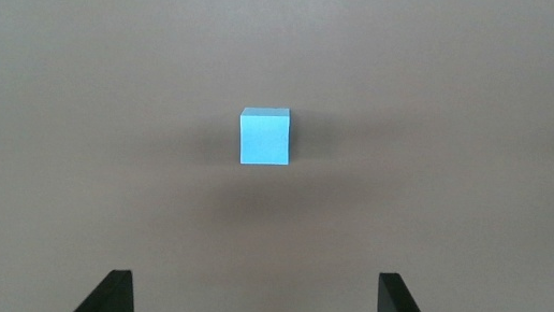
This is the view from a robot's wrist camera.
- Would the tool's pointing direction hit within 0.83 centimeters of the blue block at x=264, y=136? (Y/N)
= N.
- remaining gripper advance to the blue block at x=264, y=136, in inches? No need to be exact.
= 14
